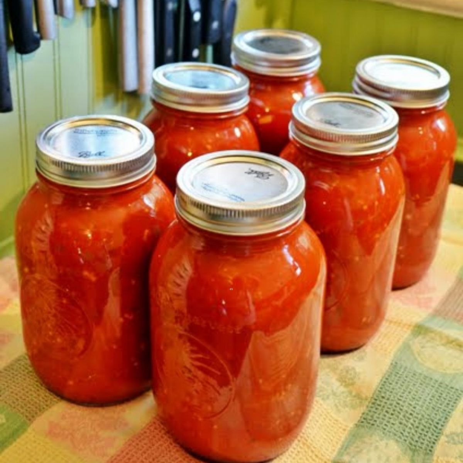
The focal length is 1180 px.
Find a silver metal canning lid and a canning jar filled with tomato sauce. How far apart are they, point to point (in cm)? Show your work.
Silver metal canning lid: pixel (240, 193), depth ~ 67.5 cm
Canning jar filled with tomato sauce: pixel (92, 257), depth ~ 70.0 cm
Offset in the image plane ~ 9.5 cm
Depth offset = 70.0 - 67.5 = 2.5 cm
Distance = sqrt(offset in the image plane**2 + depth offset**2) = sqrt(9.5**2 + 2.5**2) = 9.8 cm
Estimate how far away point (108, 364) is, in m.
0.744
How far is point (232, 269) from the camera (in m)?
0.661
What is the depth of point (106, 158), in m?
0.689
